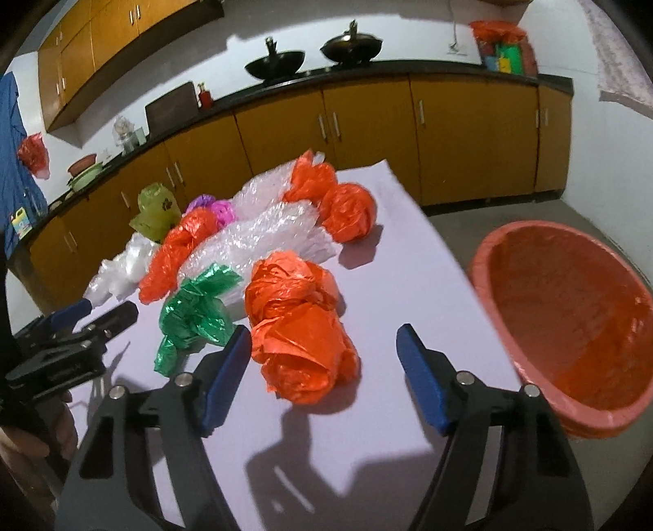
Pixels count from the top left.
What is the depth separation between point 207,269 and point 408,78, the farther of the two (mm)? 599 millimetres
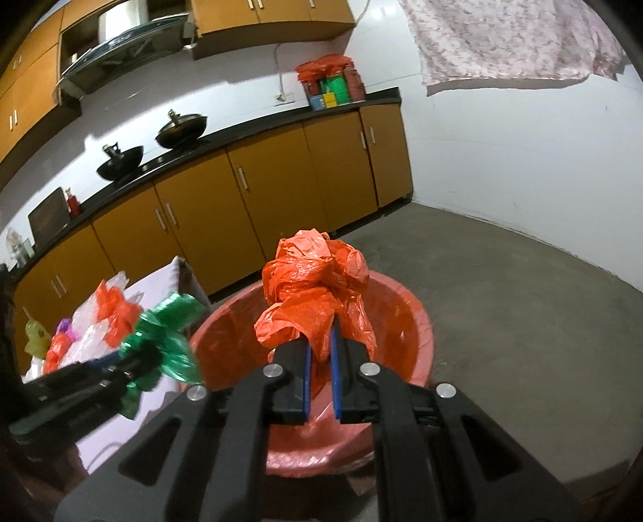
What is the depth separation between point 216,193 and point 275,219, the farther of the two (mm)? 199 millimetres
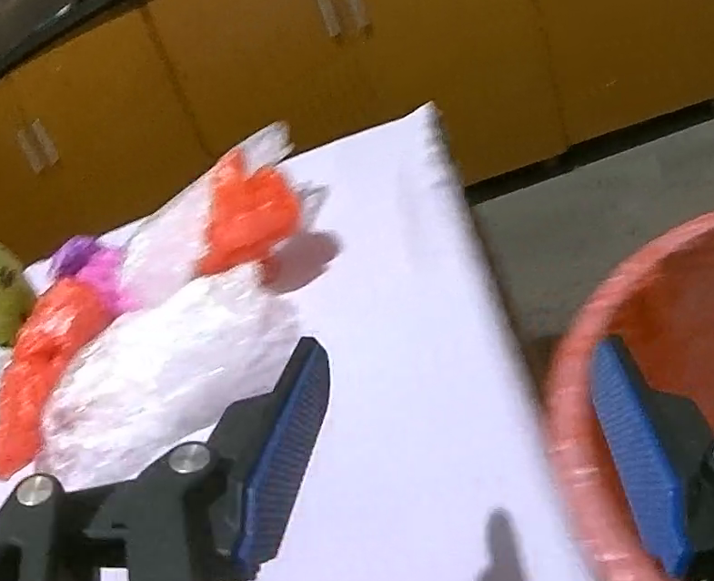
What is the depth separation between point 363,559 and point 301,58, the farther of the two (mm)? 832 millimetres
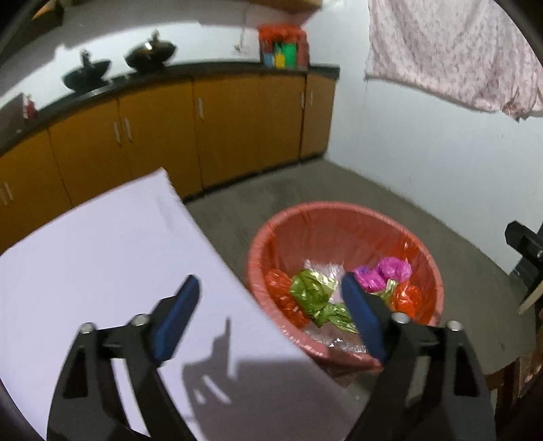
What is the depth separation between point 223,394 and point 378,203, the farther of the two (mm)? 1165 millimetres
